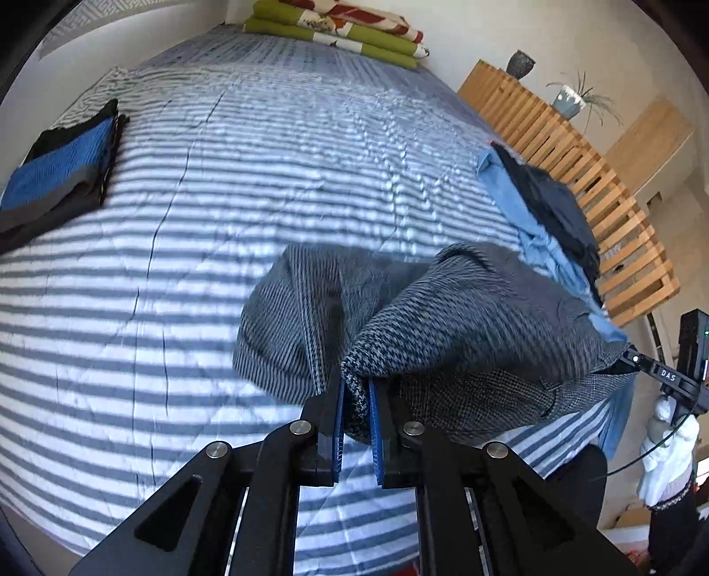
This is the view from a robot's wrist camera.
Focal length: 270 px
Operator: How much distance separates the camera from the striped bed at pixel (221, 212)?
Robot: 25.2 cm
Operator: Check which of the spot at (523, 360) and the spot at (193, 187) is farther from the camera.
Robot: the spot at (193, 187)
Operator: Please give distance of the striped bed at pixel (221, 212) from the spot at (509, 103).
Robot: 127.9 cm
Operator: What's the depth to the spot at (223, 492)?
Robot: 5.1 cm
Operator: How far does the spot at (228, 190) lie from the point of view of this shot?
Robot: 26.8 cm
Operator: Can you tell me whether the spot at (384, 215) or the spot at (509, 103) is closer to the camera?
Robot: the spot at (384, 215)
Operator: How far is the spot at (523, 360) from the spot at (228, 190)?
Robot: 31.7 cm
